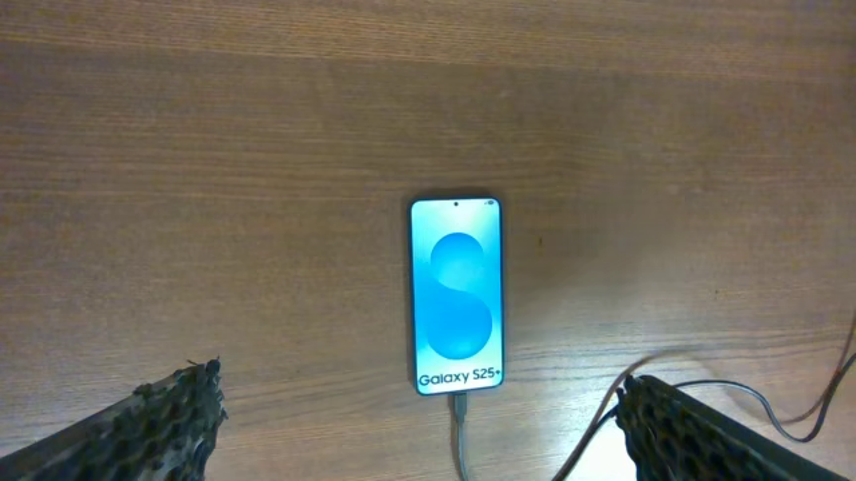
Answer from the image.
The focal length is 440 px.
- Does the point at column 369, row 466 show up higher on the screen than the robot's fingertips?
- no
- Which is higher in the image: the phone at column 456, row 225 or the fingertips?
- the phone at column 456, row 225
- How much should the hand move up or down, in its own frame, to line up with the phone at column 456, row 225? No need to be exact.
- down 3 inches
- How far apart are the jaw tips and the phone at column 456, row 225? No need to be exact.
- 10 inches
